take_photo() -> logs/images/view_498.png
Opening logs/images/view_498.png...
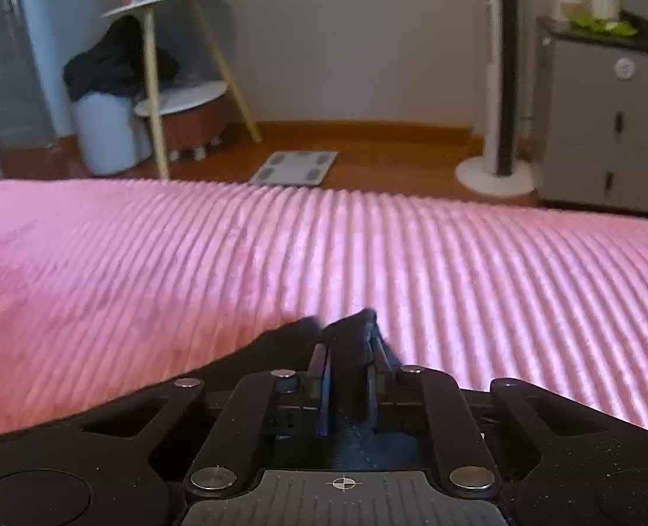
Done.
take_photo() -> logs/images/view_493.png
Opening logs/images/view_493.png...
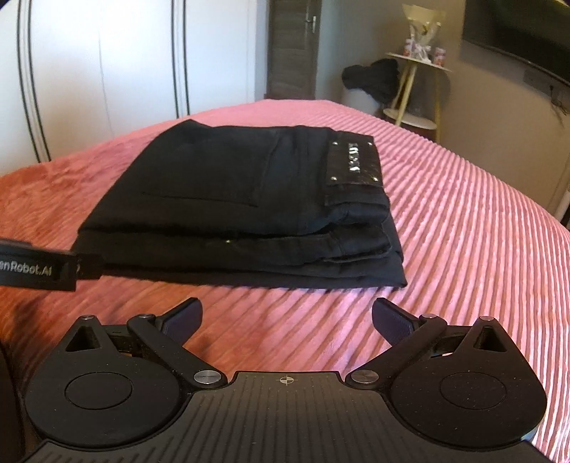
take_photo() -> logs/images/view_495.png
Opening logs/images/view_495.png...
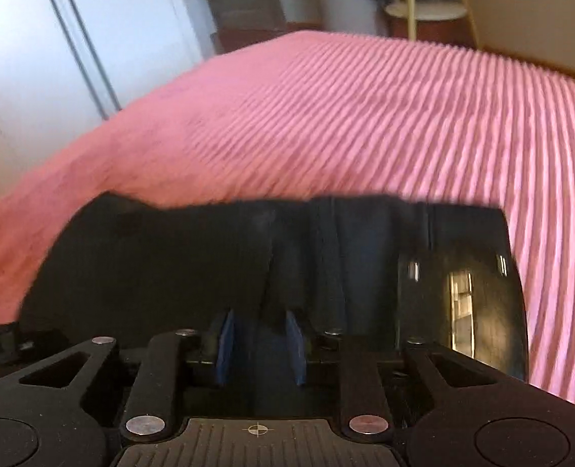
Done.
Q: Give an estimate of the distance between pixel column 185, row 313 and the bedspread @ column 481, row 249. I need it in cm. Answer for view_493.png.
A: around 34.0 cm
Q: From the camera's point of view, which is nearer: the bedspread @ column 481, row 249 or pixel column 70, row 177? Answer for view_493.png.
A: the bedspread @ column 481, row 249
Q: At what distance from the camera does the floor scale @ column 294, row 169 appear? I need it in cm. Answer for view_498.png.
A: around 163.5 cm
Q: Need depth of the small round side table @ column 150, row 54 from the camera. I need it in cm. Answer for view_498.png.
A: around 140.6 cm
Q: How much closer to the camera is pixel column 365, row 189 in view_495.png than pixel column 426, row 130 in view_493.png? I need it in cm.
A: 128.5 cm
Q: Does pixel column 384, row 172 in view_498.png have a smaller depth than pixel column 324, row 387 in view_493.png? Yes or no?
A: no
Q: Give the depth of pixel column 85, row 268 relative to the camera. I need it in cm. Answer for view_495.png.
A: around 26.7 cm
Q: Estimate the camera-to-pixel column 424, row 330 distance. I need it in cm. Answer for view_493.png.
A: around 7.7 cm
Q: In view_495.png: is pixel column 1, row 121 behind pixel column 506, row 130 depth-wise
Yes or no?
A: yes
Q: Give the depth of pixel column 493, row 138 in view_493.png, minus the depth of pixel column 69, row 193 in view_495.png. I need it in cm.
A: 87.7 cm
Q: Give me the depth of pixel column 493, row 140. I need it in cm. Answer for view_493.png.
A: around 130.5 cm
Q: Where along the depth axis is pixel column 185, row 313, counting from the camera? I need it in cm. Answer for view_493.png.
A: around 10.7 cm
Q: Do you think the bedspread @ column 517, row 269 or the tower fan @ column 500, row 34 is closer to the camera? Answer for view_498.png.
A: the bedspread
